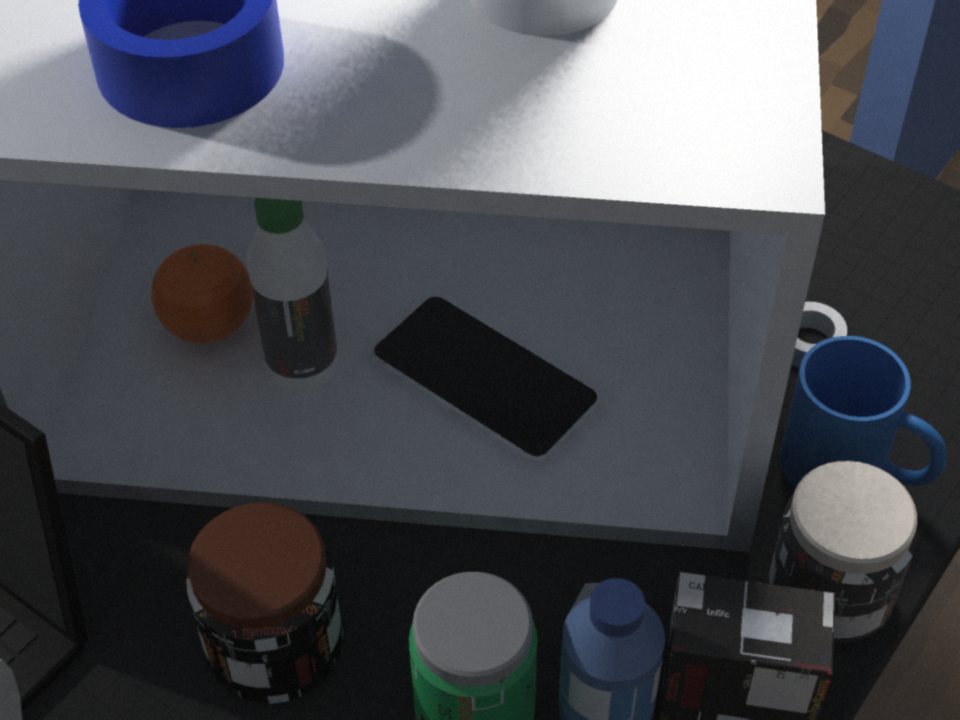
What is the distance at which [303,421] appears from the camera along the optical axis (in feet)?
3.571

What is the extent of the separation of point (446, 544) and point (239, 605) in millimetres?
186

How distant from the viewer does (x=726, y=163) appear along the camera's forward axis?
2.695 feet

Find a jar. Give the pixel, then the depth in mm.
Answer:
(848, 543), 929 mm

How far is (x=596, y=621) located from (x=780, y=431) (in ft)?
0.935

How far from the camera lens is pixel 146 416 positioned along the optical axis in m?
1.092

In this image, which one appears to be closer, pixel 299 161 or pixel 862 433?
pixel 299 161

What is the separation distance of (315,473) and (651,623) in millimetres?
276

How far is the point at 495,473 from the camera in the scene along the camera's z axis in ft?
3.475

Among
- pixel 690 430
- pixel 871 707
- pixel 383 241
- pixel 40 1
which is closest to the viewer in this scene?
pixel 40 1

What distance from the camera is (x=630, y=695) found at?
90.0 cm

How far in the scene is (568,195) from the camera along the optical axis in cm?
80.7

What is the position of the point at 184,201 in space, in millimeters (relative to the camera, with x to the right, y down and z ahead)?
(-228, -122, 1226)

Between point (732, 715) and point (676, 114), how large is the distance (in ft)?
1.168

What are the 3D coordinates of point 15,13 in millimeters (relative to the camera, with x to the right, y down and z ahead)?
(-265, -198, 905)

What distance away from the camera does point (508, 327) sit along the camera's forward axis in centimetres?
114.1

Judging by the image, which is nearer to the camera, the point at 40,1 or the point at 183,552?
the point at 40,1

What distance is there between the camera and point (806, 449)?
1.033 meters
